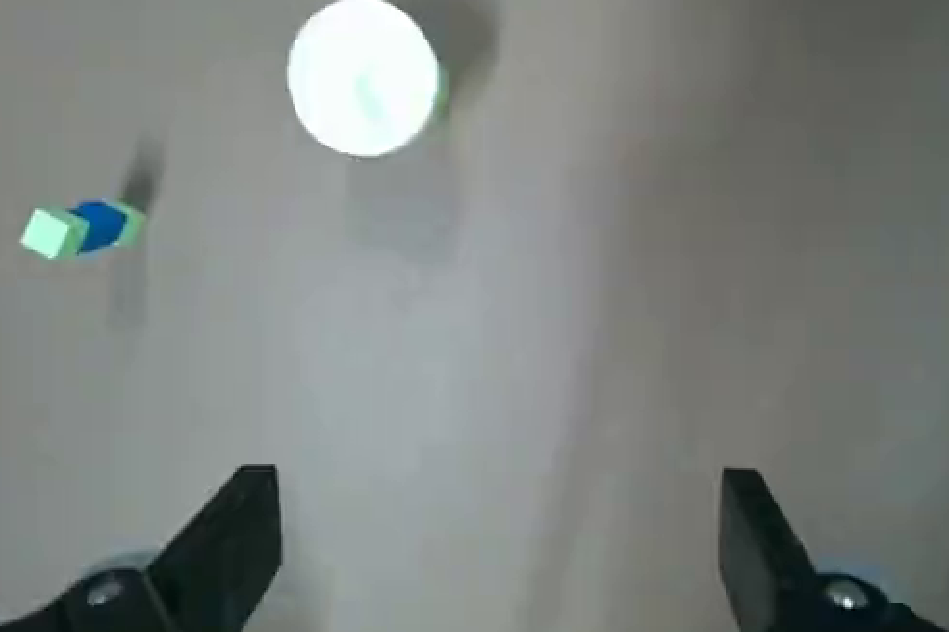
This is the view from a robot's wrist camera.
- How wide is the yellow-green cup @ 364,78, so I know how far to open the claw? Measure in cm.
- roughly 7.6cm
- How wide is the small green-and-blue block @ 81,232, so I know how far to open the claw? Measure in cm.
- roughly 2.9cm
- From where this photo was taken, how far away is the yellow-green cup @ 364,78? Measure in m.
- It's 0.366m away.
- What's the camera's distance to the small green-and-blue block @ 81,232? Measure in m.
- 0.413m, roughly.
